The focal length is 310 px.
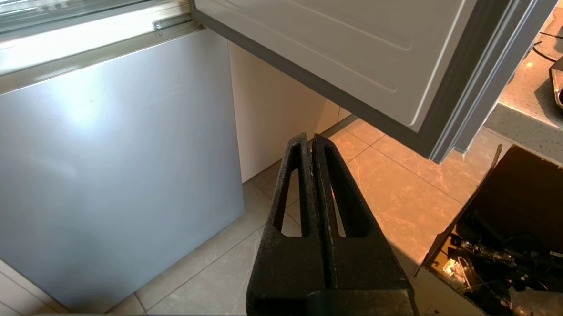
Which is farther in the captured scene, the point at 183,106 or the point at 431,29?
the point at 183,106

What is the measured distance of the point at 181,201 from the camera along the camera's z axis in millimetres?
921

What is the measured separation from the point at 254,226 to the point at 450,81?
0.99m

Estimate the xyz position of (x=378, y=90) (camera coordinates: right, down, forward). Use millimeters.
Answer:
(127, -88, 399)

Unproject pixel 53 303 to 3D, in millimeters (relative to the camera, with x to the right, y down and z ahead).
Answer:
(-636, 406, 857)

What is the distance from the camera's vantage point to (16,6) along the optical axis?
533 millimetres

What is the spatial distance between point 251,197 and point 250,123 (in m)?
0.36

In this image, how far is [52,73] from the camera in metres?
0.53

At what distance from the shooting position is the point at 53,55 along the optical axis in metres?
0.56

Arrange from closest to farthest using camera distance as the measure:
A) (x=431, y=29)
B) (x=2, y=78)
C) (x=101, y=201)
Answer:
(x=431, y=29)
(x=2, y=78)
(x=101, y=201)

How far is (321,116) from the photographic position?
136.4cm

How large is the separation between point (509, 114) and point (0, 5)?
2.680 feet

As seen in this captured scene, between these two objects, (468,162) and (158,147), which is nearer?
(158,147)

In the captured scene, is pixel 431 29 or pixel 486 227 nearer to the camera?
pixel 431 29

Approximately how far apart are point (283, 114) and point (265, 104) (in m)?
0.13

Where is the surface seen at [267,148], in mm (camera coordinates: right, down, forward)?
(-56, -39, 1222)

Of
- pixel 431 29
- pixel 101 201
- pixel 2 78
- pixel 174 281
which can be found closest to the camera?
pixel 431 29

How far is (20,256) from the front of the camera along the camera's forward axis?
66.2 centimetres

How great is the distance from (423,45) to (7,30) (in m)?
0.65

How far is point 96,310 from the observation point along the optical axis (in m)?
0.91

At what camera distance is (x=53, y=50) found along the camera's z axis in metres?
0.56

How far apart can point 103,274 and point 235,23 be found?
77.3 centimetres

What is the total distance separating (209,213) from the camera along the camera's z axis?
105.0cm
